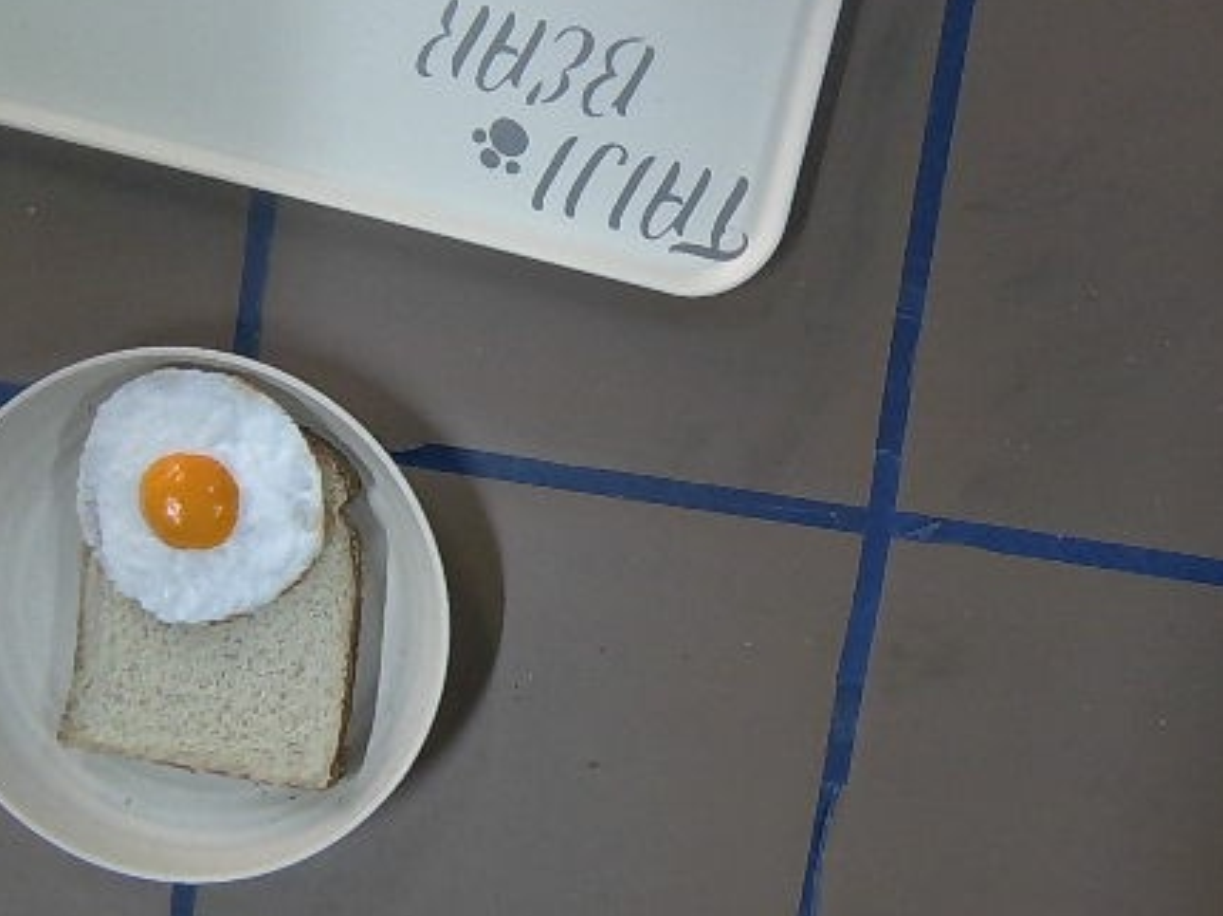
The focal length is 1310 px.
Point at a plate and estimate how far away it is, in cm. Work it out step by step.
Location: (4, 536)
Edges: (182, 348), (182, 880)
Size in pixels = 880 - 348 = 532 px
True size ≈ 20.1 cm
Distance from the camera = focal length × true size / size in pixels = 1310 × 20.1 / 532 = 49.5 cm
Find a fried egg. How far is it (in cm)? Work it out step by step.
Location: (197, 485)
Edges: (200, 371), (200, 621)
Size in pixels = 621 - 371 = 250 px
True size ≈ 9.1 cm
Distance from the camera = focal length × true size / size in pixels = 1310 × 9.1 / 250 = 47.7 cm
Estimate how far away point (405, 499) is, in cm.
47.4
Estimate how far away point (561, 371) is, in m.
0.50
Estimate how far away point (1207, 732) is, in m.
0.50
